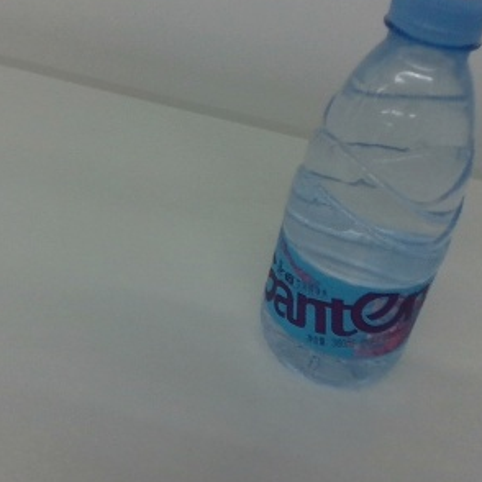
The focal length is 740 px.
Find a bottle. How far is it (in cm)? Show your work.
Position in the image: (372, 210)
Endpoints: (307, 151), (461, 207)
Span in pixels = √((461 - 307)² + (207 - 151)²) = 164 px
True span ≈ 5.8 cm
Depth = focal length · true span / span in pixels = 740 · 5.8 / 164 = 26.2 cm
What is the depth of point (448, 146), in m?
0.25
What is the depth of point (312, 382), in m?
0.33
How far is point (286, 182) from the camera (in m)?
0.47
